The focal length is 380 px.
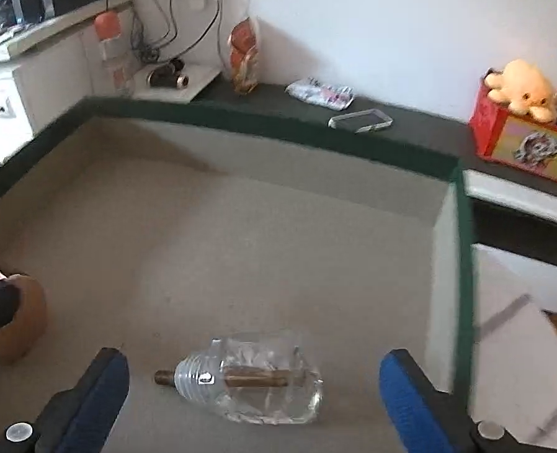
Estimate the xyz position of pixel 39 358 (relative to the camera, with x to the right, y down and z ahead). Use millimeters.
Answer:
(-123, 67, 160)

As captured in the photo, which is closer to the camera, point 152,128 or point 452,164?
point 452,164

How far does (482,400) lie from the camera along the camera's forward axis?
0.15 m

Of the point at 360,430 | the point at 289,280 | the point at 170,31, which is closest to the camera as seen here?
the point at 360,430

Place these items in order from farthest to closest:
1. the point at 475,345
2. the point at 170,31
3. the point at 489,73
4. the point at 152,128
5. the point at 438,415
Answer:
the point at 170,31
the point at 489,73
the point at 152,128
the point at 475,345
the point at 438,415

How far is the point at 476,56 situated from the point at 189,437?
112.7 centimetres

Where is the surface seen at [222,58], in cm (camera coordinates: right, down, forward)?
(-16.8, -53.3, 111.6)

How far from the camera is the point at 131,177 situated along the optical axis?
266mm

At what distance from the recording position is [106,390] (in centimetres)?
8.7

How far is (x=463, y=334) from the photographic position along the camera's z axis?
13.4 centimetres

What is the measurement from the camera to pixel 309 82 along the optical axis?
3.609 ft

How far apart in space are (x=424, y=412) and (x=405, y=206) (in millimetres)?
176

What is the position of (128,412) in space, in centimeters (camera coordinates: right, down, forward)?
(-6.7, 8.3, 14.7)

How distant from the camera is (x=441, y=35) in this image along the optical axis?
0.90 metres

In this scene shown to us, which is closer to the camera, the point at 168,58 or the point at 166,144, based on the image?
the point at 166,144

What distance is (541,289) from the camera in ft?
2.91

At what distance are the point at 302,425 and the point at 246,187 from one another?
0.532ft

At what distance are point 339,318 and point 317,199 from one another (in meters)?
0.09

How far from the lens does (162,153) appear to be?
0.896 ft

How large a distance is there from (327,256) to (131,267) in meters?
0.11

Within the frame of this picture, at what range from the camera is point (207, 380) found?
0.14 meters

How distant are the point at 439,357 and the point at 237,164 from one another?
0.587 feet

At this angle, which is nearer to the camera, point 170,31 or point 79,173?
point 79,173
